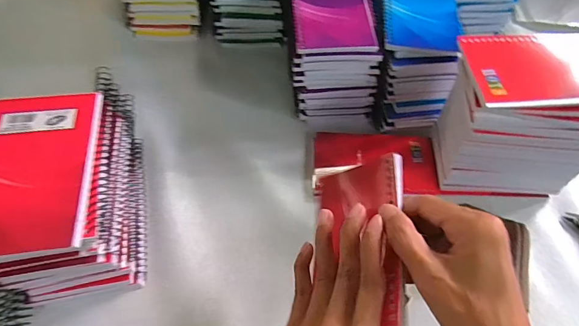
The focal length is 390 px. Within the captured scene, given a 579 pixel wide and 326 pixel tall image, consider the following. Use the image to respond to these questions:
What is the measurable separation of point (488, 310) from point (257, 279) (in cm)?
21.9

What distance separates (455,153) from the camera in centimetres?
37.3

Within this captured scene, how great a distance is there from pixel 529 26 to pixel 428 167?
1.095 ft

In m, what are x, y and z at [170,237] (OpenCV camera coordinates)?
(-0.114, 0.072, 0.389)

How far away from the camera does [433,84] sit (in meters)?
0.41

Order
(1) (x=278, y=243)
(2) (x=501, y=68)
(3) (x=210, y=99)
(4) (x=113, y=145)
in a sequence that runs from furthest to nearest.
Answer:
(3) (x=210, y=99) → (1) (x=278, y=243) → (4) (x=113, y=145) → (2) (x=501, y=68)

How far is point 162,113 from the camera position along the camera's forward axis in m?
0.48

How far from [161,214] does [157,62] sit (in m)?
0.23

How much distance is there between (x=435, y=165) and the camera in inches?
16.68

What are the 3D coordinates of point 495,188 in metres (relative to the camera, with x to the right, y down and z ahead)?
(0.222, 0.028, 0.396)

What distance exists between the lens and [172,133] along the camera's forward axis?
462 mm

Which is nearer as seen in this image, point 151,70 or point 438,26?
point 438,26

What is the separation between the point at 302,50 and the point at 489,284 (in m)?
0.27

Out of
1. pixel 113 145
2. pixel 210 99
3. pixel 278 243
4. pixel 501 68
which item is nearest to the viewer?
pixel 501 68

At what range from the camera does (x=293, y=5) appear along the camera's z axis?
42.0 centimetres

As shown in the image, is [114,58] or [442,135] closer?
[442,135]

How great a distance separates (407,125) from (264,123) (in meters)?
0.17

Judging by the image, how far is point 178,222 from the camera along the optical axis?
39.7 centimetres

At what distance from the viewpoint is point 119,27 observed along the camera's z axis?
569mm

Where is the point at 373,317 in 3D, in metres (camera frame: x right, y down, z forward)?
(0.052, 0.094, 0.230)

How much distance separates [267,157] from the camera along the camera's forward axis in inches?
17.64

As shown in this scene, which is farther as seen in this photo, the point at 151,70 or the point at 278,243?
the point at 151,70

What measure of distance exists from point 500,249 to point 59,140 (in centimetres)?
30.8
